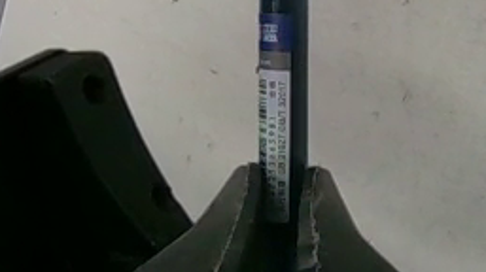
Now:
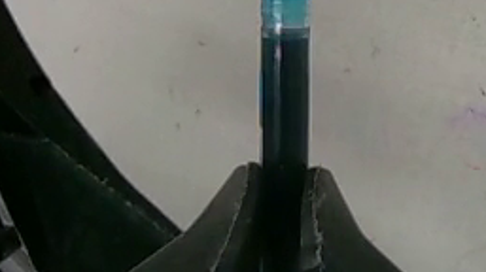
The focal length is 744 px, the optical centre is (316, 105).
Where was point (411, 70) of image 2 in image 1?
[447, 120]
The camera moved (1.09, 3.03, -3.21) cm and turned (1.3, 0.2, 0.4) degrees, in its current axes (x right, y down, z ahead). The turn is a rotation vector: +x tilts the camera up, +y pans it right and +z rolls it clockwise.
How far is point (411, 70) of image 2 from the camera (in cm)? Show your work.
In image 1: (447, 120)
Lens distortion: small
Without the rotation = (447, 120) rotated by (-1.3, -0.2, -0.4) degrees = (445, 136)
Shift in y = 136 - 70 = 66 px
Pixels from centre = 136 - 105 = 31 px
Depth = (focal length * move down - pixels from centre * move ahead) / shift = (744 * 3.03 - 31 * (-3.21)) / 66 = (2254.32 - (-99.51)) / 66 = 2353.83 / 66 = 35.7 cm
